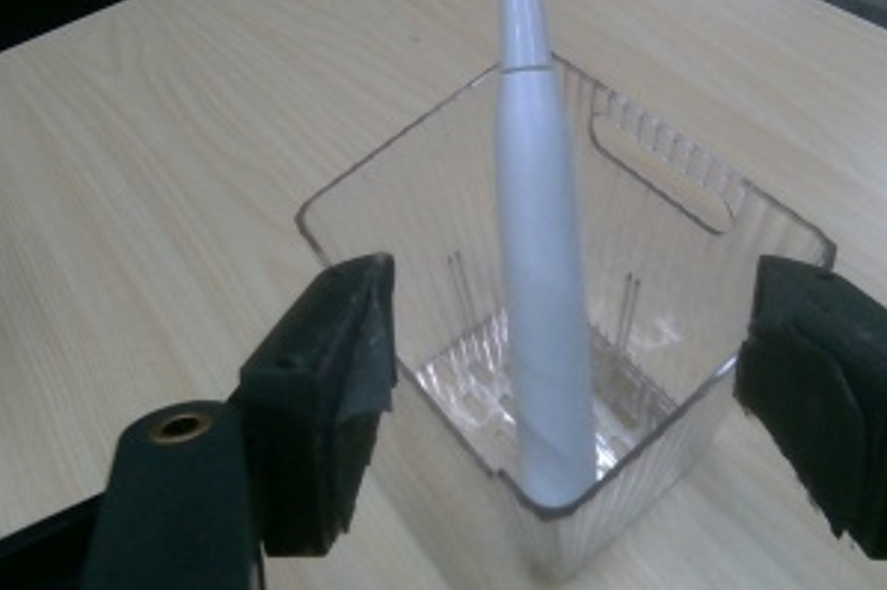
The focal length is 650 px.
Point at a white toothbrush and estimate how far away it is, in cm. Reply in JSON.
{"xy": [538, 268], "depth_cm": 18.6}
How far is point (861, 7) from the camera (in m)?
1.50
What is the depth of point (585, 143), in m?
0.20
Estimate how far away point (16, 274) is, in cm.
30.8
